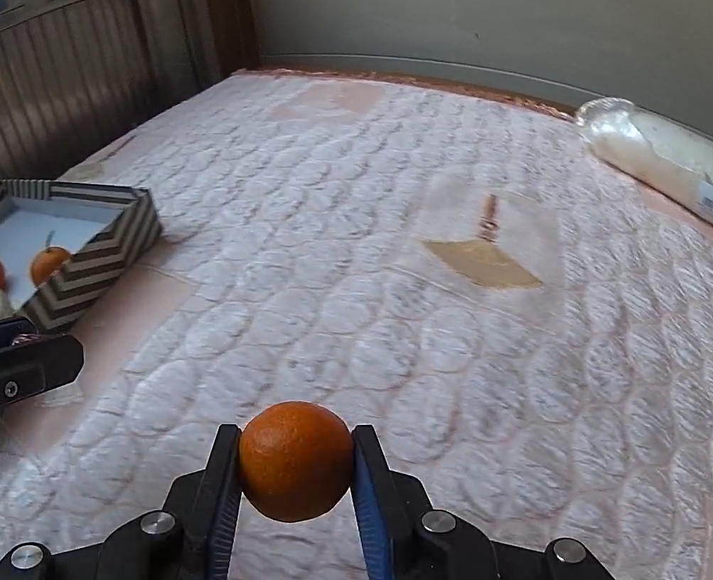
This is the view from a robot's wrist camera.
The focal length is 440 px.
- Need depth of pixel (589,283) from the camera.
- Approximately 24.5 centimeters.
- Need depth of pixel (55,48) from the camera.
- Approximately 42.0 centimeters.
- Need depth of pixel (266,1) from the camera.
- Approximately 69.1 centimeters.
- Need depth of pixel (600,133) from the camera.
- Approximately 34.7 centimeters.
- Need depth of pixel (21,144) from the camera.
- Approximately 42.2 centimeters.
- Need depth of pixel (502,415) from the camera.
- Approximately 17.9 centimeters.
